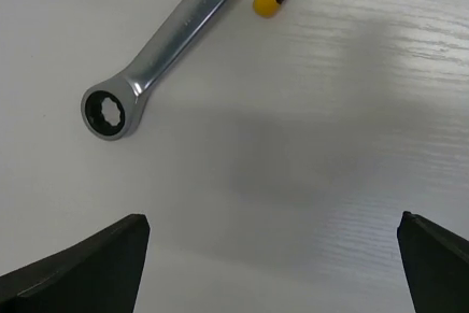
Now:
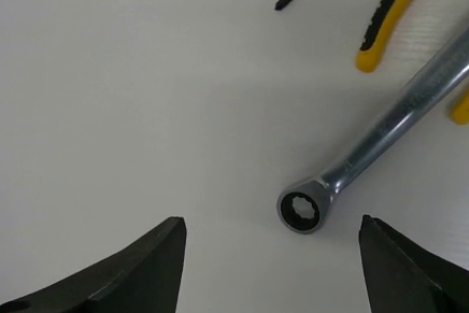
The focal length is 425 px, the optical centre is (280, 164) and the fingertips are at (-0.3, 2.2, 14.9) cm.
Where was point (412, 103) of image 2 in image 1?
out of view
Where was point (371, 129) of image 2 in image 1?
[177, 20]
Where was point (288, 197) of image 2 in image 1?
[94, 97]
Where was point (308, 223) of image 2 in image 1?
[112, 125]
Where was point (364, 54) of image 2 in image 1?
out of view
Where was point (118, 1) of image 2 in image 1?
out of view
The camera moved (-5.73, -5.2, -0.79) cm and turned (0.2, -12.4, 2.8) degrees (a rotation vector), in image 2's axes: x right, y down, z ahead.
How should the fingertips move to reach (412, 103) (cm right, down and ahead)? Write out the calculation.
Same point in image 1: out of view, so can't triangulate
Depth ~ 21.0 cm
Right of the camera = (x - centre x) * depth / focal length = (412 - 280) * 21.0 / 425 = 6.5 cm
Down from the camera = (y - centre y) * depth / focal length = (103 - 164) * 21.0 / 425 = -3.0 cm
Offset = (right, down, depth) - fingertips = (6.5, -3.0, 21.0) - (-0.3, 2.2, 14.9) = (6.8, -5.2, 6.1) cm
Would the fingertips close on that exact spot? no
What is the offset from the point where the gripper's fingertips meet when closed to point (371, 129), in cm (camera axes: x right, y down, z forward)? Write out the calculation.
Same point in image 1: (177, 20)
Lens distortion: small
Without the rotation = (177, 20) rotated by (-0.2, 12.4, -2.8) degrees = (264, 29)
Disparity in x = 264 - 371 = -107 px
Pixels from centre = 264 - 280 = -16 px
Depth = (focal length * move right - pixels from centre * move ahead) / disparity = (425 * (-5.73) - (-16) * (-0.79)) / (-107) = (-2435.25 - 12.64) / (-107) = -2447.89 / (-107) = 22.9 cm
Right of the camera = (x - centre x) * depth / focal length = (371 - 280) * 22.9 / 425 = 4.9 cm
Down from the camera = (y - centre y) * depth / focal length = (129 - 164) * 22.9 / 425 = -1.9 cm
Offset = (right, down, depth) - fingertips = (4.9, -1.9, 22.9) - (-0.3, 2.2, 14.9) = (5.2, -4.1, 8.0) cm
Would the fingertips close on that exact spot? no
